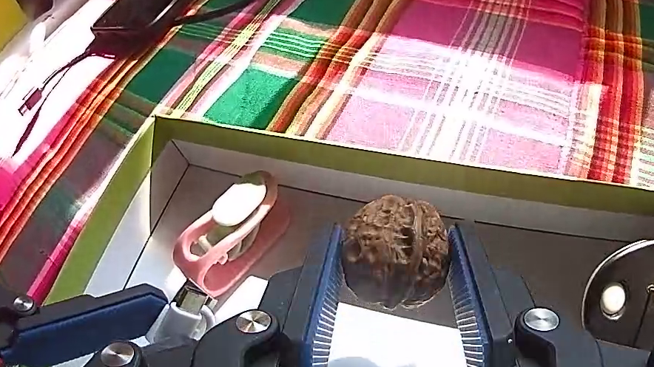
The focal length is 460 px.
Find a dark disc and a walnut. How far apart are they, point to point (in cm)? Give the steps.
Dark disc: pixel (646, 291), depth ≈ 11.4 cm
Walnut: pixel (394, 254), depth ≈ 10.5 cm
Gap in the image plane ≈ 7.8 cm
Depth gap = 11.4 - 10.5 = 0.9 cm
Distance = √(gap in the image plane² + depth gap²) = √(7.8² + 0.9²) = 7.9 cm
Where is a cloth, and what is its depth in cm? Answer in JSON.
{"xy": [490, 40], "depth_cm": 22.5}
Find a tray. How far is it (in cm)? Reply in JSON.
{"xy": [468, 176], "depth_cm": 14.2}
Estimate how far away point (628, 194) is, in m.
0.126
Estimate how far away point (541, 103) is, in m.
0.194
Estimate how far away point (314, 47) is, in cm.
23.6
